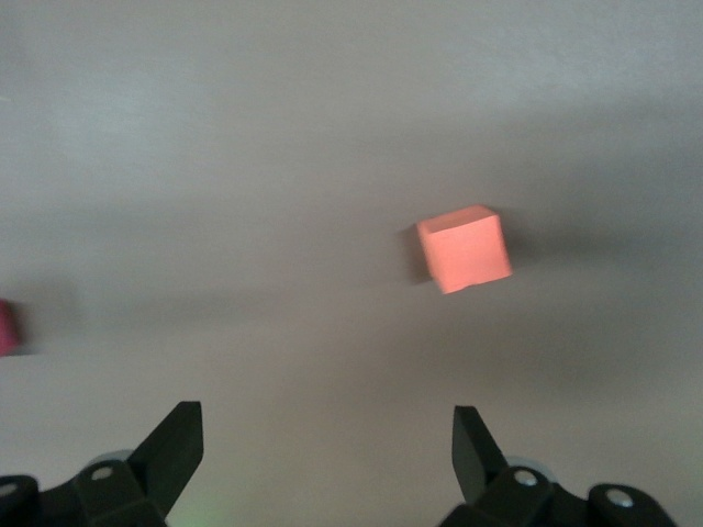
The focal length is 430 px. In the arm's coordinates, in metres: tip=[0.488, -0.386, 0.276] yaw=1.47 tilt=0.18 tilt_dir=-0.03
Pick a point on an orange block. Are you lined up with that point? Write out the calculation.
Orange block: at (462, 240)
Spot straight below the gripper: (341, 256)
Error right in the picture ≈ 0.110 m
Error up in the picture ≈ 0.025 m
Picture right, in the arm's axes = (cos(yaw), sin(yaw)) = (cos(1.47), sin(1.47)) = (0.101, 0.995)
Picture up, in the arm's axes = (-sin(yaw), cos(yaw)) = (-0.995, 0.101)
Move = error right * picture right + error up * picture up = 0.110 * (0.101, 0.995) + 0.025 * (-0.995, 0.101) = (-0.014, 0.112) m
Goal = tip + move = (0.488, -0.386) + (-0.014, 0.112) = (0.474, -0.274) m
Distance to move = sqrt((-0.014)^2 + 0.112^2) = 0.113 m
Lined up (within 0.02 m)? 0.113 >= 0.02, so no
